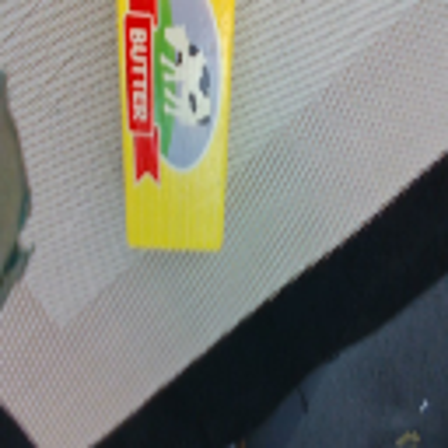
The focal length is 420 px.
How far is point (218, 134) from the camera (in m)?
0.134
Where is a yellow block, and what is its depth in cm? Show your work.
Position in the image: (176, 54)
Opposite edges: (124, 126), (225, 126)
Size in pixels = 225 - 124 = 101 px
Real size ≈ 3.1 cm
Depth = focal length · real size / size in pixels = 420 · 3.1 / 101 = 12.9 cm
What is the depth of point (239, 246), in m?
0.164
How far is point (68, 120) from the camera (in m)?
0.144
